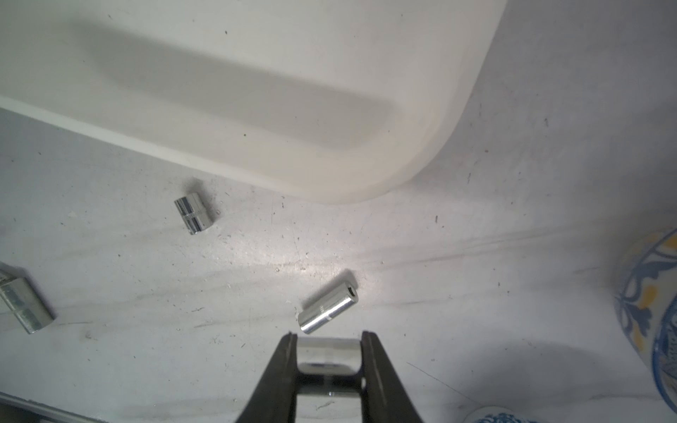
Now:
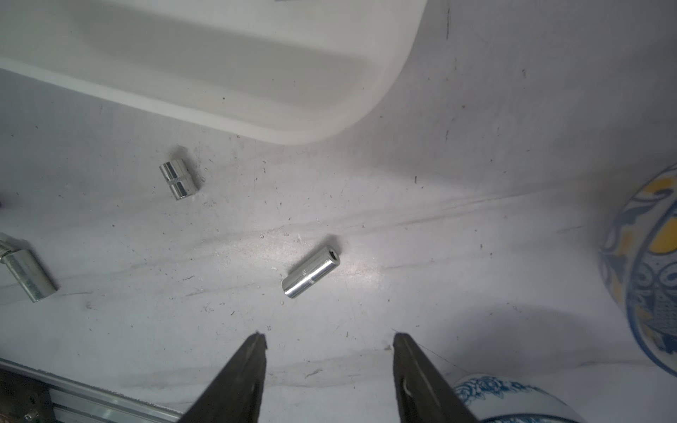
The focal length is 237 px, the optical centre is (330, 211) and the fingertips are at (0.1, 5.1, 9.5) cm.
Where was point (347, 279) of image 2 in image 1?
[363, 313]
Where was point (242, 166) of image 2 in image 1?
[259, 200]
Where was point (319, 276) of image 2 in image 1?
[336, 313]
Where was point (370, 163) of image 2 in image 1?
[391, 202]
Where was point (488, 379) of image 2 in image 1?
[506, 417]
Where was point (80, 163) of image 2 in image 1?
[85, 191]
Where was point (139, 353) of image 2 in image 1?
[141, 384]
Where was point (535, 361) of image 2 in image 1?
[546, 394]
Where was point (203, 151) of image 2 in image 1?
[219, 184]
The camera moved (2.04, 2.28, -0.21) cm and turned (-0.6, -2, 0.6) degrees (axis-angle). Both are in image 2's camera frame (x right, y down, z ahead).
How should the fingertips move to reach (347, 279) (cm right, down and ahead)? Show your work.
In image 1: (363, 313)
Lens distortion: small
Without the rotation = (363, 313) rotated by (0.6, 2, -0.6) degrees = (372, 310)
Shift in y = 310 - 279 = 31 px
Pixels from centre = 310 - 211 = 99 px
Depth = (focal length · move down - pixels from centre · move ahead) / shift = (237 · 2.28 - 99 · (-0.21)) / 31 = (540.36 - (-20.79)) / 31 = 561.15 / 31 = 18.1 cm
Right of the camera ≈ 1.3 cm
Down from the camera ≈ 4.8 cm
From the fingertips = (right, down, depth) - fingertips = (1.3, 4.8, 18.1) - (0.1, 5.1, 9.5) = (1.2, -0.3, 8.6) cm
If I closed now, would that point be between the fingertips? no
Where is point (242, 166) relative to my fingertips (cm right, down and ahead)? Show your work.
In image 1: (259, 200)
Lens distortion: small
Without the rotation = (259, 200) rotated by (0.6, 2, -0.6) degrees = (268, 198)
Shift in y = 198 - 166 = 32 px
Pixels from centre = 198 - 211 = -13 px
Depth = (focal length · move down - pixels from centre · move ahead) / shift = (237 · 2.28 - (-13) · (-0.21)) / 32 = (540.36 - 2.73) / 32 = 537.63 / 32 = 16.8 cm
Right of the camera ≈ -6.3 cm
Down from the camera ≈ -3.0 cm
From the fingertips = (right, down, depth) - fingertips = (-6.3, -3.0, 16.8) - (0.1, 5.1, 9.5) = (-6.4, -8.1, 7.3) cm
If I closed now, would that point be between the fingertips? no
